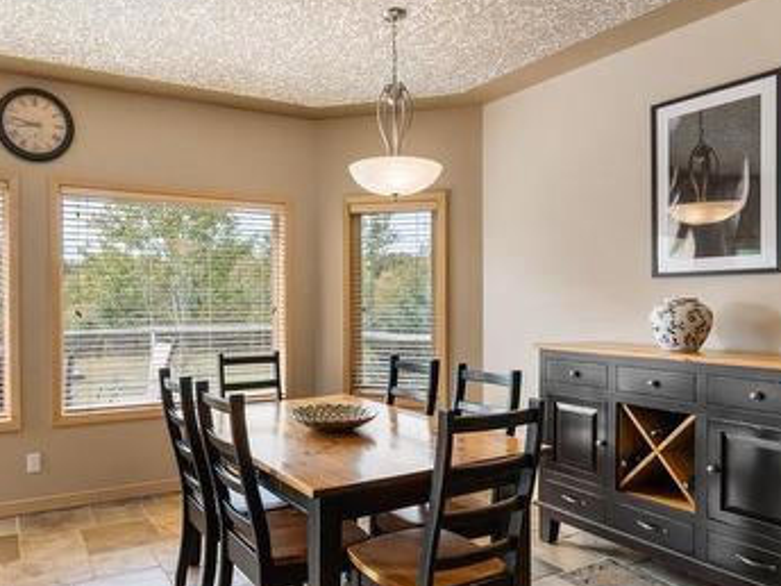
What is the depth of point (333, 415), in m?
2.662
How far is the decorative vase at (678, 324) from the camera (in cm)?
274.6
